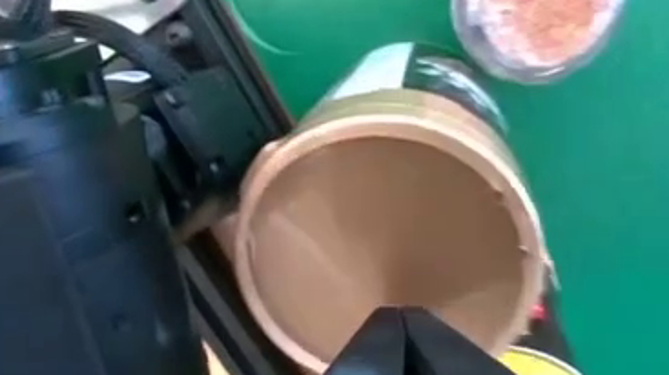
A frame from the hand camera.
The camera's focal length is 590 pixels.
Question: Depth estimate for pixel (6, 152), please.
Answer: Roughly 3.3 inches from the viewpoint.

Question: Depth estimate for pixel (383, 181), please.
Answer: Roughly 4.1 inches from the viewpoint.

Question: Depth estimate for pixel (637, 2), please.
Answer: Roughly 7.4 inches from the viewpoint.

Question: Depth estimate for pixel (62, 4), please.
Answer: Roughly 7.6 inches from the viewpoint.

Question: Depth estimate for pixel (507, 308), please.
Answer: Roughly 4.2 inches from the viewpoint.

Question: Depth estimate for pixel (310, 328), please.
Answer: Roughly 4.5 inches from the viewpoint.

